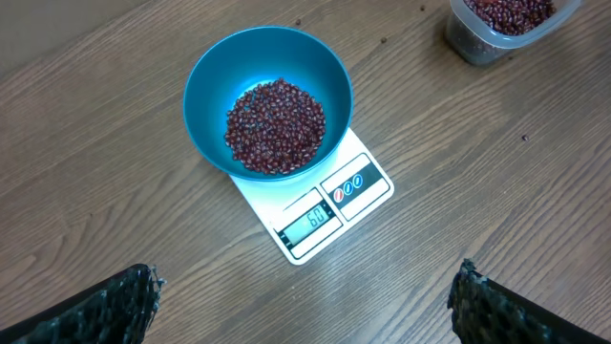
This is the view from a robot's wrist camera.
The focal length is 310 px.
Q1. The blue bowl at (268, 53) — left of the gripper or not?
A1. Yep.

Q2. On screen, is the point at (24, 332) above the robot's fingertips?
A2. Nope.

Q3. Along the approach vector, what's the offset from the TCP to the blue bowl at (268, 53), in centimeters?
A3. 30.3 centimeters.

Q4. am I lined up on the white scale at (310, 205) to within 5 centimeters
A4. Nope.

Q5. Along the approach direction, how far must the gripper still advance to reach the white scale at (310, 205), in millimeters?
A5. 236 millimeters.

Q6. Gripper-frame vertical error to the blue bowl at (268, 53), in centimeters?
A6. 4.0 centimeters up.

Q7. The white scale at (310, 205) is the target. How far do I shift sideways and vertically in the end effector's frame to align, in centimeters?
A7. 0.5 centimeters right, then 12.1 centimeters down.

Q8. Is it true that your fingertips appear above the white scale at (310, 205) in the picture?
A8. Nope.

